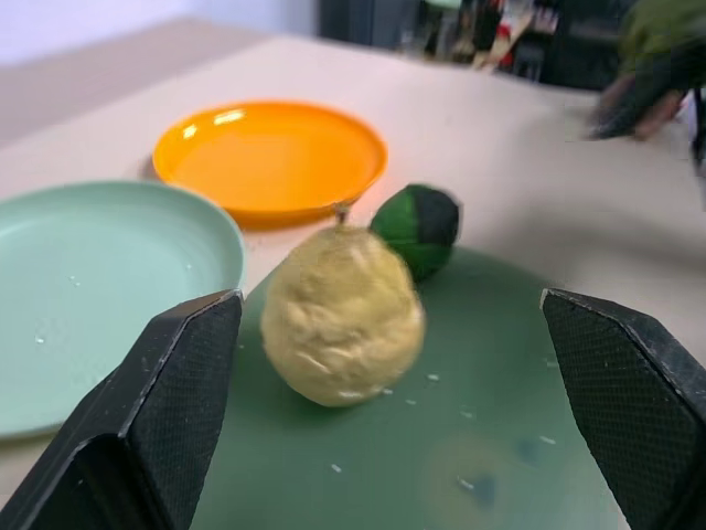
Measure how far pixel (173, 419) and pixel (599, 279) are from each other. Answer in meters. 0.303 meters
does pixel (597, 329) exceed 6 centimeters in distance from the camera Yes
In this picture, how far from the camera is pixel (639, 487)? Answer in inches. 2.7 inches
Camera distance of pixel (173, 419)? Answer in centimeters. 6.6 centimeters
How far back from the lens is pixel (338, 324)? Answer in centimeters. 17.1 centimeters
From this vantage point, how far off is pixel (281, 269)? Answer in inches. 7.5 inches
